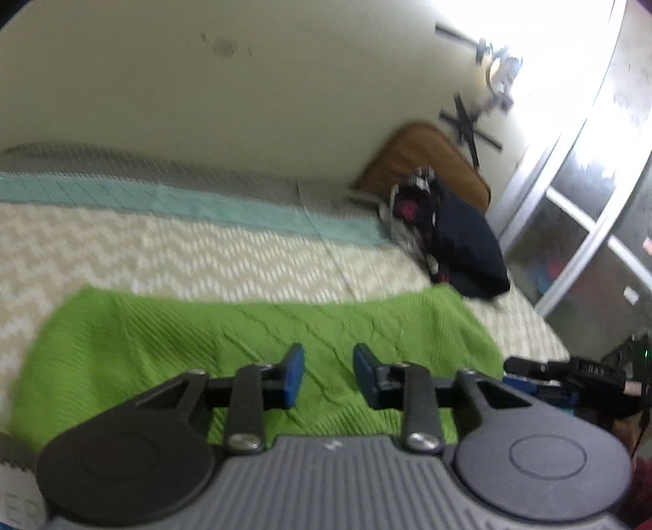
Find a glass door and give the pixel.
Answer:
(591, 204)

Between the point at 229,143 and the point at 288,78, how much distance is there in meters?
0.148

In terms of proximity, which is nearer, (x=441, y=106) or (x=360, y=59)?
(x=360, y=59)

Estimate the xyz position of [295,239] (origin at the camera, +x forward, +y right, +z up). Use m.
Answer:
(0.411, -0.052, 0.055)

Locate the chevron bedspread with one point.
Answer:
(203, 252)

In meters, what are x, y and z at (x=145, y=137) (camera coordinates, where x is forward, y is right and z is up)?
(0.380, -0.304, 0.230)

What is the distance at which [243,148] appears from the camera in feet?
1.536

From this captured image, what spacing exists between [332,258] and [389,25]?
1.395 feet

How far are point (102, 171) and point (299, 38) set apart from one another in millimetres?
369

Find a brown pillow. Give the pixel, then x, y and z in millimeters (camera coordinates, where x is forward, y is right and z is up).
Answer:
(427, 159), at (577, 196, 252)

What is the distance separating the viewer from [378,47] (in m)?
0.411

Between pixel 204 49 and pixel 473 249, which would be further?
pixel 473 249

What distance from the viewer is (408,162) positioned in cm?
57.5

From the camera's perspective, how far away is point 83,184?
0.293 metres

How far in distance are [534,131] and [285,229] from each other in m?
0.716

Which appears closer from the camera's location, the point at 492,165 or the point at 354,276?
the point at 354,276

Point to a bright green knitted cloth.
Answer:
(245, 339)

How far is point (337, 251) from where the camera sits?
0.425 m

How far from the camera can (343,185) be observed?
0.596 metres

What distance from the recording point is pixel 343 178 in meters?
0.585

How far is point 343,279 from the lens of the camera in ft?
1.230
